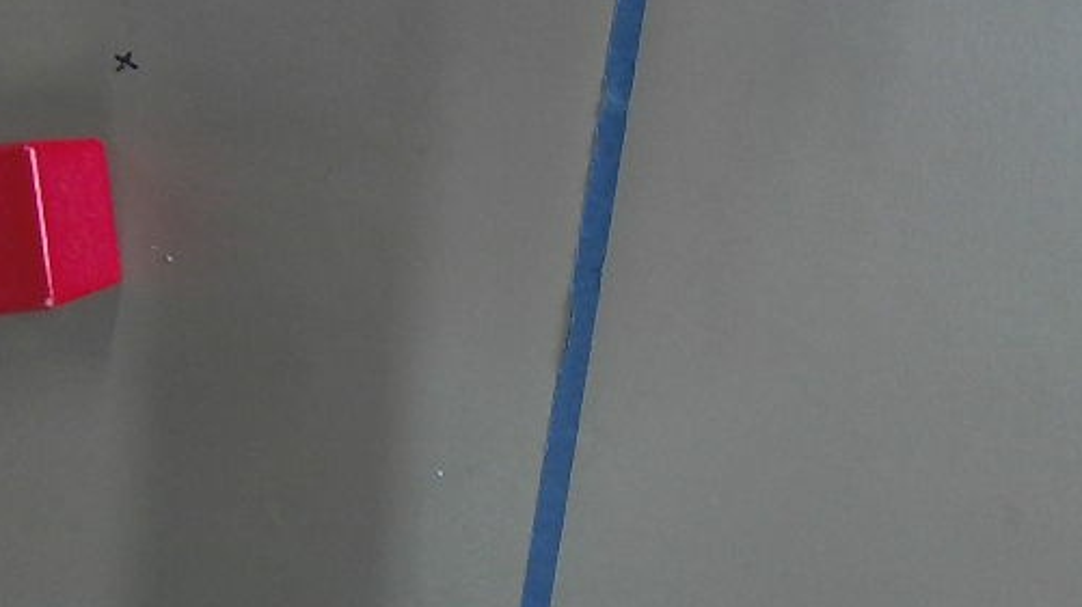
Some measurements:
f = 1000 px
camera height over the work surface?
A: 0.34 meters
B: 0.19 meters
A
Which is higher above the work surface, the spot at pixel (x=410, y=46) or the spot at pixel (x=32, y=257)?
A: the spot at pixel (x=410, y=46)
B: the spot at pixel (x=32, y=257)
B
